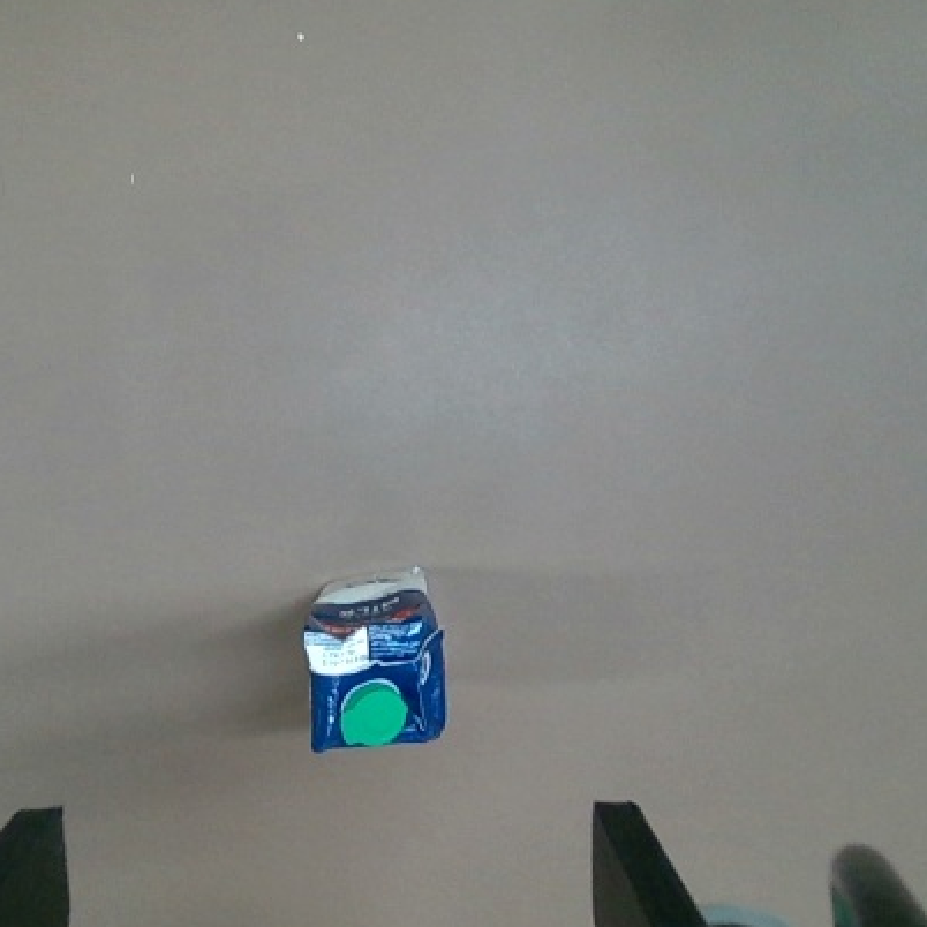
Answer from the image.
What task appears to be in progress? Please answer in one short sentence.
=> The gripper appears to be approaching the carton, possibly to pick it up.
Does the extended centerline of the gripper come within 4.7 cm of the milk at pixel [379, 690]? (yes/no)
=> no
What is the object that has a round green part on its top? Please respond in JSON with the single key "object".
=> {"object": "carton"}
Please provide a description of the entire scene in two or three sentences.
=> A small blue and white carton with a round green cap stands on a plain grey-beige surface, seen from above. Dark gripper fingers are visible along the bottom edge, and part of a light blue object appears near the bottom right corner. The rest of the surface is largely empty, apart from soft shadows and a couple of tiny white specks.
